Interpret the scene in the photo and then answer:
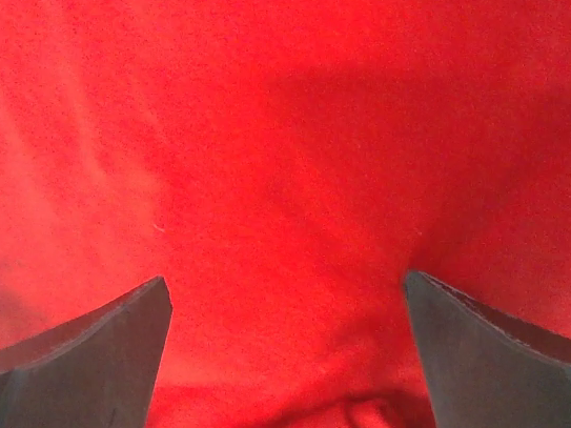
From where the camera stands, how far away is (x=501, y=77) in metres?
0.118

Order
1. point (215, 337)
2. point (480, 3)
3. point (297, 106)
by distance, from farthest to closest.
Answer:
point (215, 337) → point (297, 106) → point (480, 3)

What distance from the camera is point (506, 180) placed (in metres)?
0.125

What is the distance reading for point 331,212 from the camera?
149 millimetres

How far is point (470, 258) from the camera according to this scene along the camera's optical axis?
135 mm

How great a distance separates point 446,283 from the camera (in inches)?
5.51

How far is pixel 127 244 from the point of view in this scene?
17.8cm

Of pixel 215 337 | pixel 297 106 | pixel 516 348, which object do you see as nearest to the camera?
pixel 516 348

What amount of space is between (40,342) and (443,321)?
101mm

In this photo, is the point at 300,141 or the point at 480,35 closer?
the point at 480,35

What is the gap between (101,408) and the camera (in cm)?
9.3

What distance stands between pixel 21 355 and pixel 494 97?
13.5cm

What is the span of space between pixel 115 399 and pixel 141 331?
22 millimetres

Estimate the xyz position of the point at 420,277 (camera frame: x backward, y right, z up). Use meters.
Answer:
(-0.135, 0.045, -0.021)

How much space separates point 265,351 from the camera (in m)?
0.169

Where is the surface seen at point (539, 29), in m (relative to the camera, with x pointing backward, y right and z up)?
(-0.110, 0.068, 0.049)

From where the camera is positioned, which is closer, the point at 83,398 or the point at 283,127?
the point at 83,398

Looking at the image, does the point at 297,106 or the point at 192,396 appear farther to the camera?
the point at 192,396

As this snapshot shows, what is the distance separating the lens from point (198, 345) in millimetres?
176

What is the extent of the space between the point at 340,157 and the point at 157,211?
0.256 feet

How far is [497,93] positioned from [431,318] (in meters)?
0.069

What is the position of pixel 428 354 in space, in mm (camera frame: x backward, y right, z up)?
(-125, 45, -44)

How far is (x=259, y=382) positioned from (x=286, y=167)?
95mm
